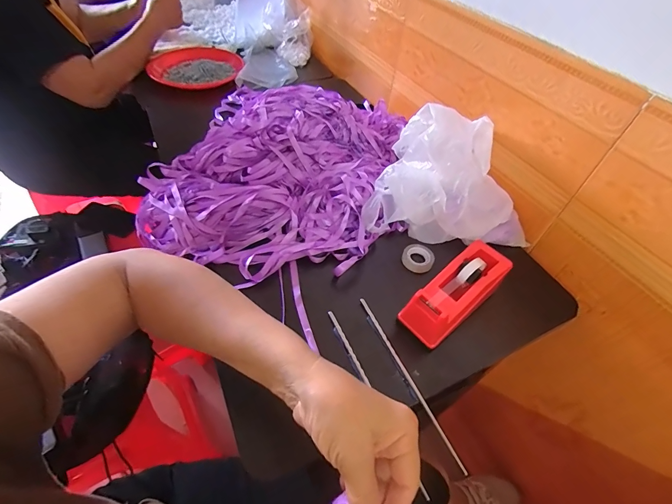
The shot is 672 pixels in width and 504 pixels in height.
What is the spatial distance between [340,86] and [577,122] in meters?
0.69

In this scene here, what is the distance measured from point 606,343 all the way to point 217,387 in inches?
42.95

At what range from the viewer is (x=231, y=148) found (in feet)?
1.86

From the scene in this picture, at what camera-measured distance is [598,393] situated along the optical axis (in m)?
0.54

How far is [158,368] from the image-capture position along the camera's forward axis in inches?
41.76

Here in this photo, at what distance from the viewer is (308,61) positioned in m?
1.02

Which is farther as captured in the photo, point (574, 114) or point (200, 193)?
point (200, 193)

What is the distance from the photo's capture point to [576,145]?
46.1 centimetres

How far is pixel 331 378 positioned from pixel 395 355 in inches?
8.04

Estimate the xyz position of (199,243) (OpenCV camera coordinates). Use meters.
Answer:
(-0.211, -0.012, 0.527)

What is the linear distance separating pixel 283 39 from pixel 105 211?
686 mm

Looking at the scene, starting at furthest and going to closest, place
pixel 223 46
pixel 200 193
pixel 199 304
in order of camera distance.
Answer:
pixel 223 46
pixel 200 193
pixel 199 304

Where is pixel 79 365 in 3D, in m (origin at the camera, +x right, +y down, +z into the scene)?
(-0.213, 0.095, 0.283)

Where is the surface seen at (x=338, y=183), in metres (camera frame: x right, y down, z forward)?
(0.004, -0.113, 0.564)

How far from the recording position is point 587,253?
0.50 metres

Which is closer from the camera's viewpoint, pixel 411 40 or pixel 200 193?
pixel 200 193

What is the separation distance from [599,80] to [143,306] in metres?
0.57

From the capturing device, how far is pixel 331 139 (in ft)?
2.07

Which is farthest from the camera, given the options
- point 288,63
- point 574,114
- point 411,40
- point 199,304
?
point 288,63

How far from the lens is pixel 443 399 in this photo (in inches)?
25.94

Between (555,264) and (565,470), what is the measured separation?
1.495 ft

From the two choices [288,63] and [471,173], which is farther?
[288,63]

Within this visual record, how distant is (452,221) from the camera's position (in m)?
0.45
